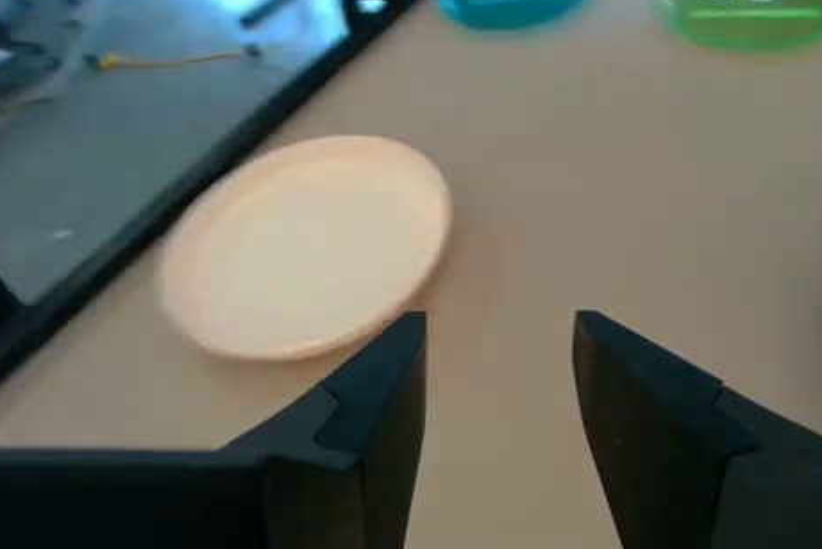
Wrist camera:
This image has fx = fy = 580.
Relative to the end effector, the cream plate seen at x=315, y=245 falls on the left.
Moving straight along its axis, the tool tip reaches the level of the cream plate seen at x=315, y=245 after 256 mm.
